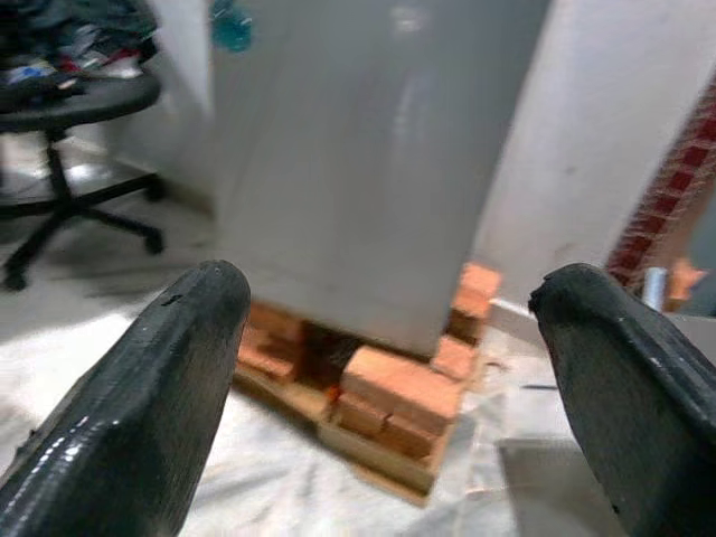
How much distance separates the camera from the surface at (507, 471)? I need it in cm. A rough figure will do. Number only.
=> 88
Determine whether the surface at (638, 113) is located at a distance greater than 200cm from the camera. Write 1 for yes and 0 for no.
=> 0
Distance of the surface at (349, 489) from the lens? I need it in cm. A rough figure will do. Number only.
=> 81
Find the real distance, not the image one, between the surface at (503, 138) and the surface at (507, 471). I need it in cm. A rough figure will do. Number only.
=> 66
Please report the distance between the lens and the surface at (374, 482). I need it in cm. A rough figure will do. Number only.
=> 83
